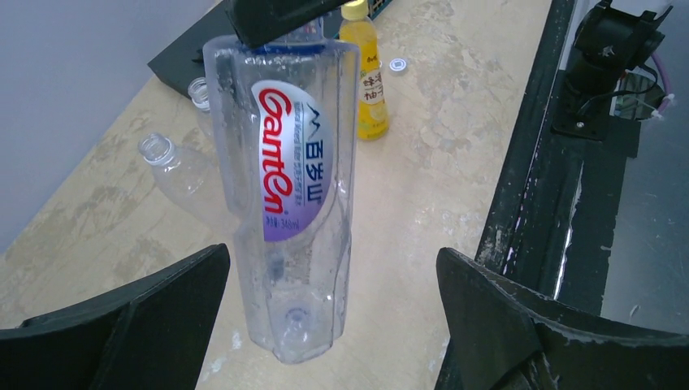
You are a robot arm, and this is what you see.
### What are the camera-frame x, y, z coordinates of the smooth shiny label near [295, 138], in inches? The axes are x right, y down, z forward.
(-0.8, -0.9, 5.2)

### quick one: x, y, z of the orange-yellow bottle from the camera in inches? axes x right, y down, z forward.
(0.4, -7.6, 16.1)

